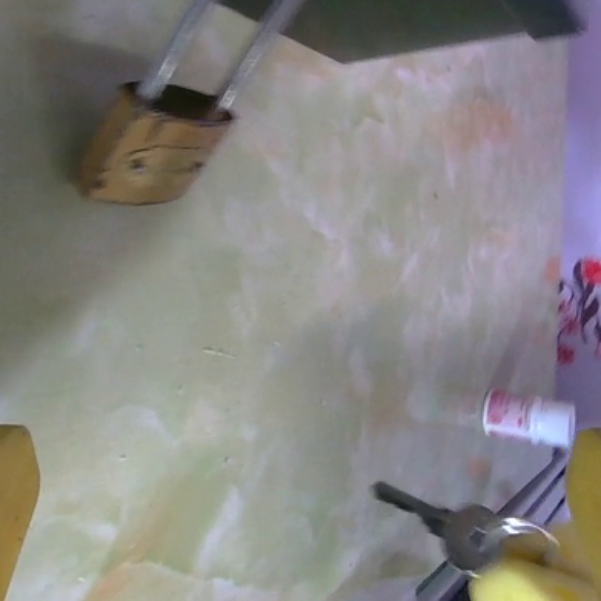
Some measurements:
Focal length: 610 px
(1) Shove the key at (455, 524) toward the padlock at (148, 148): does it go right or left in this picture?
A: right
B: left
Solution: B
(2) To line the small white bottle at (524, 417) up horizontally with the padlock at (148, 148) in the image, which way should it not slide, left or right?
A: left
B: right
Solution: B
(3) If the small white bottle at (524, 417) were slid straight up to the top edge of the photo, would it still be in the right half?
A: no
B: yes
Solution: B
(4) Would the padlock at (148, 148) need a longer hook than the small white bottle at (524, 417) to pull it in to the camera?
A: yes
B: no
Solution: B
